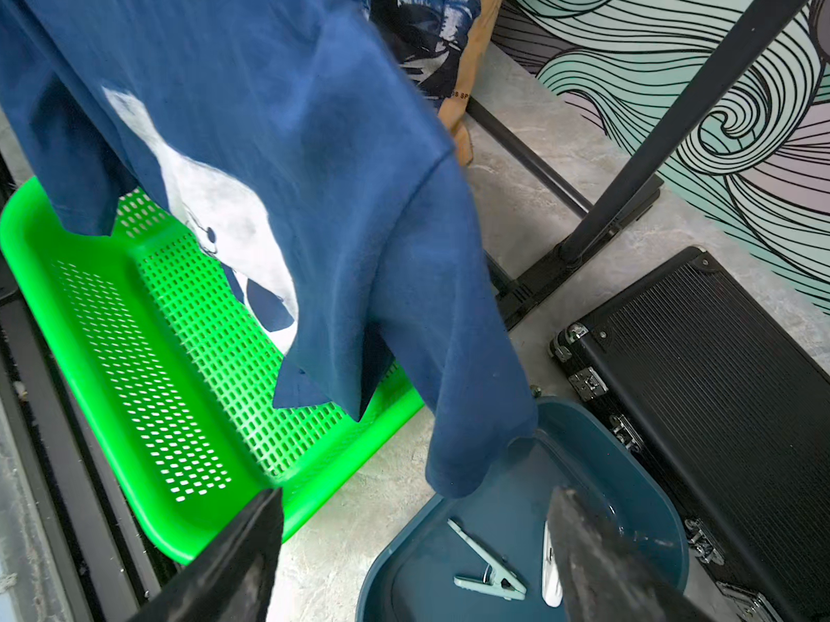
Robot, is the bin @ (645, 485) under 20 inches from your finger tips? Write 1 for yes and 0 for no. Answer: 1
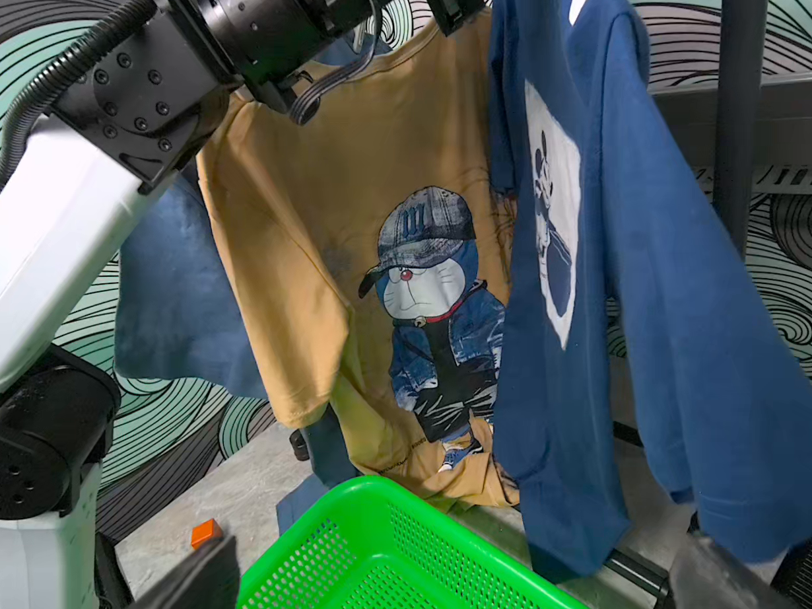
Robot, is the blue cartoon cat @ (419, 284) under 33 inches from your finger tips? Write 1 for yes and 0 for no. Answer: 1
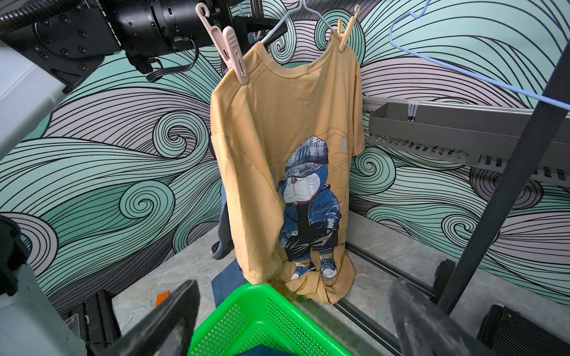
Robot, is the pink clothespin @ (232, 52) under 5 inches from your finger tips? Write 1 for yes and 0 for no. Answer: 0
